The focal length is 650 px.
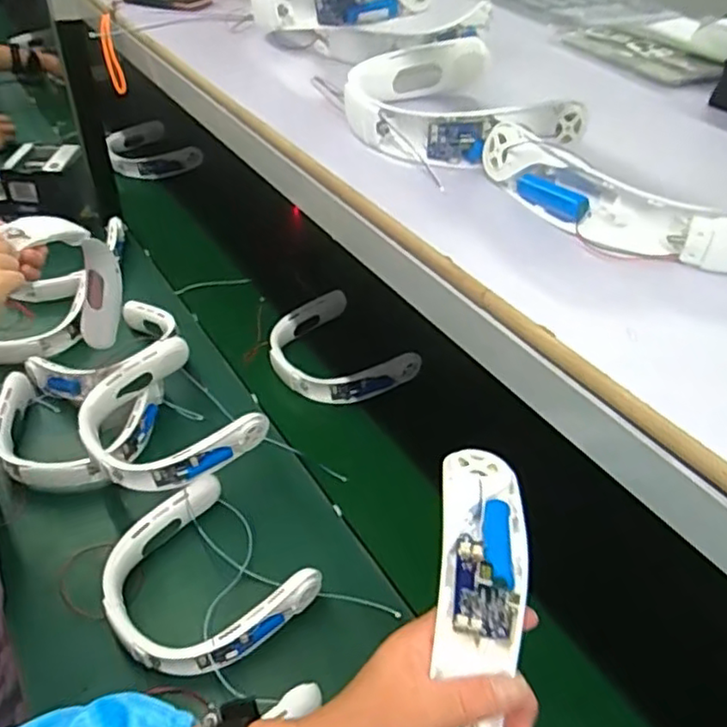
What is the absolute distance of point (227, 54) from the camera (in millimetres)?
911

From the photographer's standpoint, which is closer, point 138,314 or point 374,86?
point 374,86

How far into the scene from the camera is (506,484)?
1.504 ft

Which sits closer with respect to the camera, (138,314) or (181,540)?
(181,540)

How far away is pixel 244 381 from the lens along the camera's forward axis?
1111 millimetres

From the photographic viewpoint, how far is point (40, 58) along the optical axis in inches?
72.26

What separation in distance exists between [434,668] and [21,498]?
28.46 inches

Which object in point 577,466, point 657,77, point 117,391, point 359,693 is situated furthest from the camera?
point 577,466

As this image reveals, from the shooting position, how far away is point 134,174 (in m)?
1.590

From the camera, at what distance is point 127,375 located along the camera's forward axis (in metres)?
0.927

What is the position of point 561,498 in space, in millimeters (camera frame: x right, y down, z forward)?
(331, 226, 1094)

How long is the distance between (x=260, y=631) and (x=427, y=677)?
43.8 cm

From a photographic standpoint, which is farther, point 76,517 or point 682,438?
point 76,517

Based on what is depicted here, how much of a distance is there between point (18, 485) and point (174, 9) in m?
0.711

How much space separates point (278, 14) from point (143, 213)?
915mm

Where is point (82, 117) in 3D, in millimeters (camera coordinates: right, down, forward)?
(-744, -653, 1735)

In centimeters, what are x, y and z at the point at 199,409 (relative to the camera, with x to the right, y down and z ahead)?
(-25.7, 7.2, 102.6)

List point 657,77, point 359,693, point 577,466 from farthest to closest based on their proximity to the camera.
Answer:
1. point 577,466
2. point 657,77
3. point 359,693

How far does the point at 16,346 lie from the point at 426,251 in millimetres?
821

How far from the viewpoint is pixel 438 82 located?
730 millimetres

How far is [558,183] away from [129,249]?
102.5cm

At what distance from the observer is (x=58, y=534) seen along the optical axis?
848mm

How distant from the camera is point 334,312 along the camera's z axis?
1194 mm
